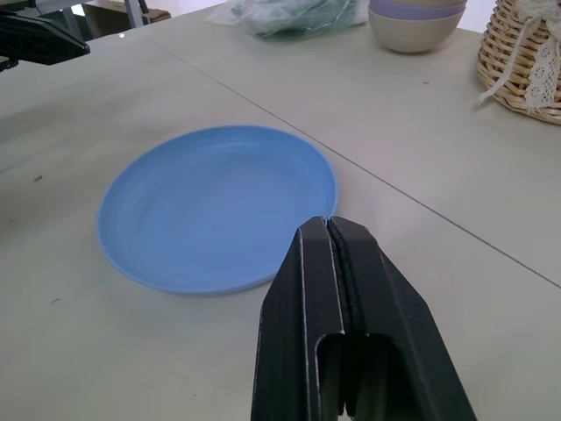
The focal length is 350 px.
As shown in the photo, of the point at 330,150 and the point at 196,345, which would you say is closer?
the point at 196,345

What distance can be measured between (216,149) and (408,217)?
0.19 meters

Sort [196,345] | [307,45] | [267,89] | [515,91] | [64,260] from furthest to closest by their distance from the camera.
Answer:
[307,45], [267,89], [515,91], [64,260], [196,345]

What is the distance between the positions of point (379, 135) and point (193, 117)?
0.22 meters

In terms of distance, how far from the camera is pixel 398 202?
0.29 metres

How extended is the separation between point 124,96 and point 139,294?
0.34m

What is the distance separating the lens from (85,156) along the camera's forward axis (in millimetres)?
376

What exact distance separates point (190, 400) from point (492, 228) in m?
0.25

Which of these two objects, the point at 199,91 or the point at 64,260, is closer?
the point at 64,260

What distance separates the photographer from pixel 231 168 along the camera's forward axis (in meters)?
0.33

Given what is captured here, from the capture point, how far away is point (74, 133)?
412mm

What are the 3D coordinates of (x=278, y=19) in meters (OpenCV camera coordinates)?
(0.003, -0.297, 0.535)

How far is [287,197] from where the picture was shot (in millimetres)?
295

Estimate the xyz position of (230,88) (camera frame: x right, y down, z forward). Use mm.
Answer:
(-61, -166, 469)

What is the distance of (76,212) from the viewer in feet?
1.03

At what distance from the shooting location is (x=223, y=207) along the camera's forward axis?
11.69 inches

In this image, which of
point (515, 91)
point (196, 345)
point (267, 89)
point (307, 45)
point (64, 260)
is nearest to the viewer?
point (196, 345)

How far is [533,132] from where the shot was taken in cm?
34.8

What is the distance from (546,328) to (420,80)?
1.103 ft

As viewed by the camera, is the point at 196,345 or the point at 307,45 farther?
the point at 307,45

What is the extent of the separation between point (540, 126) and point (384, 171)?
0.18 metres

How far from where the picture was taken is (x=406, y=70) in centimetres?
46.5

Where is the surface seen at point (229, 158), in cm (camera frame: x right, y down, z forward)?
(-4.6, -5.1, 34.3)
